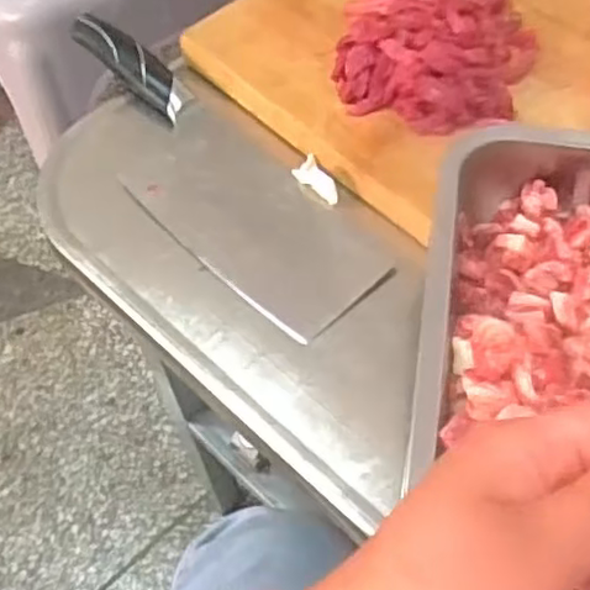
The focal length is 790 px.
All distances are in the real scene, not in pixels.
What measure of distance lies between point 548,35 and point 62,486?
0.70 meters

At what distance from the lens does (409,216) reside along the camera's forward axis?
1.542 ft

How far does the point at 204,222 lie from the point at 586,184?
8.84 inches

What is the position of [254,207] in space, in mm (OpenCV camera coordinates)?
(-25, -53, 489)

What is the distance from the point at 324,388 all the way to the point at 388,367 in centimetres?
3.7

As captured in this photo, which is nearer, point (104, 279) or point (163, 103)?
point (104, 279)

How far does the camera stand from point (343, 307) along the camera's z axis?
0.46m

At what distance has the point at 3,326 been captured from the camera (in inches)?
40.60

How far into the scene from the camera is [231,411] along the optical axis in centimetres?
42.5

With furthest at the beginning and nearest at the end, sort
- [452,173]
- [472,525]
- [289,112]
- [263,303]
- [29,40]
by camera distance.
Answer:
1. [29,40]
2. [289,112]
3. [263,303]
4. [452,173]
5. [472,525]

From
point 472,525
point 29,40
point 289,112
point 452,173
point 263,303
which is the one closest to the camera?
point 472,525

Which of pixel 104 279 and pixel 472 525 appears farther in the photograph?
pixel 104 279

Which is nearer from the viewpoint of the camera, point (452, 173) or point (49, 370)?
point (452, 173)

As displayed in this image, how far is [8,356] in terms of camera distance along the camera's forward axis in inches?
39.83

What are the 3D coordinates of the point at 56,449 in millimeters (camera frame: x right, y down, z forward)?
(-286, 186, 939)

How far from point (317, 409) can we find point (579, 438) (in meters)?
0.22

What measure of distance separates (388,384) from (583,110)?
0.711ft

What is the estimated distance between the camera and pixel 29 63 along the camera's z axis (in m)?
0.93

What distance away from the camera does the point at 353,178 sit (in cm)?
48.4

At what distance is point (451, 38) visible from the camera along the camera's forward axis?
0.50 meters

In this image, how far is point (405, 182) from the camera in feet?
1.55

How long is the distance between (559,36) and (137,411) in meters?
0.64

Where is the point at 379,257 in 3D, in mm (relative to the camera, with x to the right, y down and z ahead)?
(50, -22, 468)
